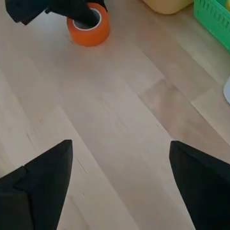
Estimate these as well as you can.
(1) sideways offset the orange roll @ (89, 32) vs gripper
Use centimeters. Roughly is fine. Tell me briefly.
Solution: Just about 3 cm to the left.
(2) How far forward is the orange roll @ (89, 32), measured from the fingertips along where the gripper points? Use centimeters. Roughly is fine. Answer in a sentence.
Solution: I'd say 22 cm.
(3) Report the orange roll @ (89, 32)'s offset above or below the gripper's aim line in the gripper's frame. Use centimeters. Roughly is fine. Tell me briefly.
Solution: Around 6 cm up, I think.
